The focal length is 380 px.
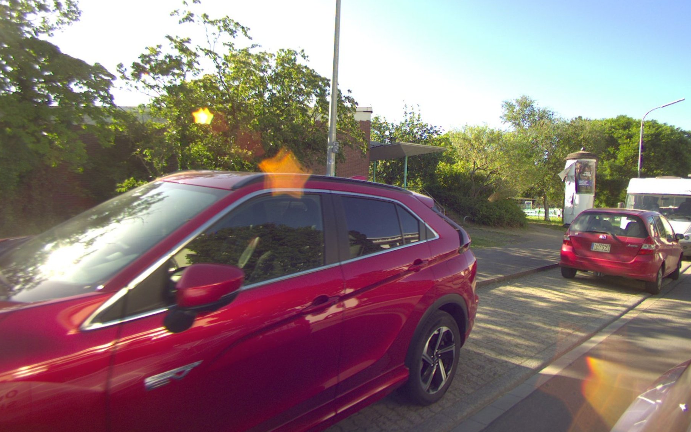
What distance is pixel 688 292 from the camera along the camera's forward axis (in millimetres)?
6899

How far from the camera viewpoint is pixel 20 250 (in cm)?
191

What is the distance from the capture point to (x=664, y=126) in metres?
28.2

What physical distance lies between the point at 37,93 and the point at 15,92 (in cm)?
109

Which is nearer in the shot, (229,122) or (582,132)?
(229,122)

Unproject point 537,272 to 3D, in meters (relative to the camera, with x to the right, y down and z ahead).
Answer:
(4.12, 1.16, 8.16)

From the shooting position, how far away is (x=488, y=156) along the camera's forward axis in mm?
17979

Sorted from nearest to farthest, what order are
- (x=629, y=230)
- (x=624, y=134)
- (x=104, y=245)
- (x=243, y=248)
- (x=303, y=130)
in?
1. (x=104, y=245)
2. (x=243, y=248)
3. (x=629, y=230)
4. (x=303, y=130)
5. (x=624, y=134)

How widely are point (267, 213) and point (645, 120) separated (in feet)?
123

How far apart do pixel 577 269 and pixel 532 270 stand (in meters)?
0.96

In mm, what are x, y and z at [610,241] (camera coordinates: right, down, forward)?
(5032, 464, 7200)

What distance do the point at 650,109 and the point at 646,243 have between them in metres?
27.5

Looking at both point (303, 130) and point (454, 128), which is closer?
point (303, 130)

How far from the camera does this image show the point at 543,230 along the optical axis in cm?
1791

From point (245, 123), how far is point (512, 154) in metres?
13.2

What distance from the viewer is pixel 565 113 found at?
88.2 ft

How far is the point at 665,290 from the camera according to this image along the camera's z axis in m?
7.19

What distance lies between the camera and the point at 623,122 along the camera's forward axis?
3135 cm

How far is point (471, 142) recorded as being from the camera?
18.9m

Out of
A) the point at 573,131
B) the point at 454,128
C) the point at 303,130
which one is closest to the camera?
the point at 303,130

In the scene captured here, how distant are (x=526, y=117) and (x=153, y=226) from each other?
31.7 metres

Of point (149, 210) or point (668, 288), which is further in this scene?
point (668, 288)

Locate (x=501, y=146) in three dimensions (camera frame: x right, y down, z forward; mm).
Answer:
(7336, -3158, 17723)
